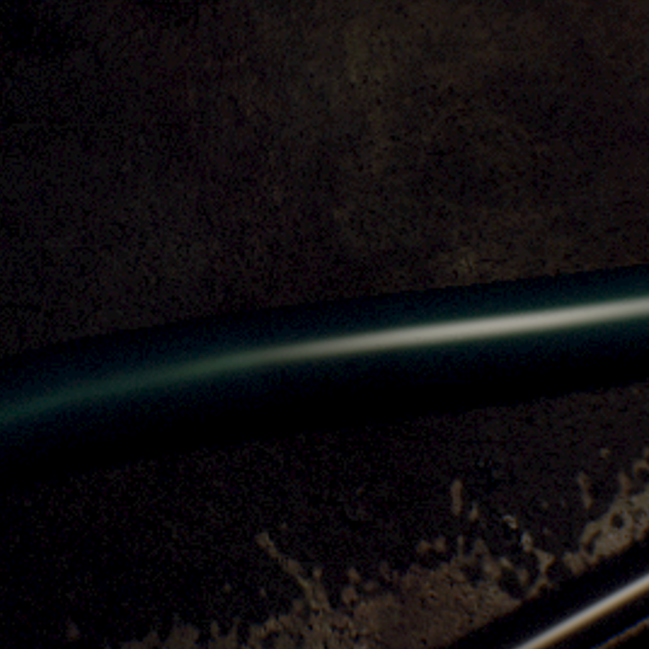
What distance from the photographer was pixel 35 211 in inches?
38.4

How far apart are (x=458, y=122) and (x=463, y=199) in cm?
12

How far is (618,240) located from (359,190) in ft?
1.37

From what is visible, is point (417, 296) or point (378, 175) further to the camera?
point (378, 175)

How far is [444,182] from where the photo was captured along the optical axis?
117 cm

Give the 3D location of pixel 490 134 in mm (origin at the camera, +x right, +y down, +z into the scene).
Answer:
(252, -300, 1205)

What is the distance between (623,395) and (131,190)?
761mm

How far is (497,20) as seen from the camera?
1236 millimetres

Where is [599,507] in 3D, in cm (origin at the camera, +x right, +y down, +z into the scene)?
(37, 24, 114)

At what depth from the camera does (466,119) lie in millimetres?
1194

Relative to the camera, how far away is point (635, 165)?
1273mm

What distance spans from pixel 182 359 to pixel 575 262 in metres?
0.64

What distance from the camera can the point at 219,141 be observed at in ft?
3.50

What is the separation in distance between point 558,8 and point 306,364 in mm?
787

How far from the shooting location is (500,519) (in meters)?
1.10

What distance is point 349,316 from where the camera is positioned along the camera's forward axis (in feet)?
3.14

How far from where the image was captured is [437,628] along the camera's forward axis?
3.43 feet

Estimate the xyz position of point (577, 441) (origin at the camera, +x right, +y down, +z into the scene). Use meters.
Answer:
(0.35, 0.15, 1.15)

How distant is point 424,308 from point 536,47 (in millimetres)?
551
